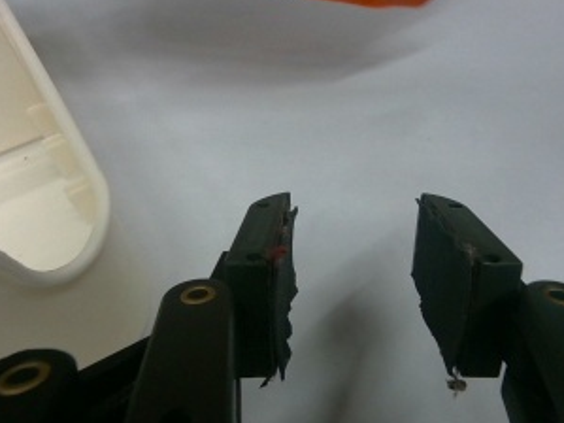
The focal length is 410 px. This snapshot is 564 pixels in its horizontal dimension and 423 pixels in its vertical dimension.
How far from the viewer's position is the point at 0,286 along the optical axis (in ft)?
0.221

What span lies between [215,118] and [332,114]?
2.06 inches

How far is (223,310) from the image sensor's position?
0.219 feet

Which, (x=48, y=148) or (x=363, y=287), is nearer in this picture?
(x=363, y=287)

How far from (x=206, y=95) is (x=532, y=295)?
16.7cm

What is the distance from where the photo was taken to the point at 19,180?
0.166 m

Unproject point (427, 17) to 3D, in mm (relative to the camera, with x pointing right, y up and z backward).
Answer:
(84, 112, -230)

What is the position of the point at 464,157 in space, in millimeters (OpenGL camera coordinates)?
(76, 22, -163)

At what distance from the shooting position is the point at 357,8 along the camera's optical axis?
9.42 inches

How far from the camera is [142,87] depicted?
20.2cm

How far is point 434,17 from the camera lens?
0.230 metres

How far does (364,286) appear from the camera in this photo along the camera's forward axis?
0.133 meters

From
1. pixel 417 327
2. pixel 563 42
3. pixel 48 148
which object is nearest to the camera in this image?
pixel 417 327

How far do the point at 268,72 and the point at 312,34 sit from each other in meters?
0.041

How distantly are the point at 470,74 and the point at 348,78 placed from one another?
61 millimetres

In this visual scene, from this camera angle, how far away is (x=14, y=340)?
80 millimetres

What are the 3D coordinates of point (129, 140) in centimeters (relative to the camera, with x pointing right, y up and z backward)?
(-6.4, 3.0, -18.0)

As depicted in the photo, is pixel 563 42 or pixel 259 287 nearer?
pixel 259 287

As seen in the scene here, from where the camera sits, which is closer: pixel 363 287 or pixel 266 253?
pixel 266 253

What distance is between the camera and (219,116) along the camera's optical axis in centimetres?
18.7

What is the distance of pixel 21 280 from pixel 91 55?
0.610ft

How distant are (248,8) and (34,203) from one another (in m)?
0.161

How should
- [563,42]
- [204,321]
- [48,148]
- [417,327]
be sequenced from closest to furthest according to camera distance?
[204,321] → [417,327] → [48,148] → [563,42]
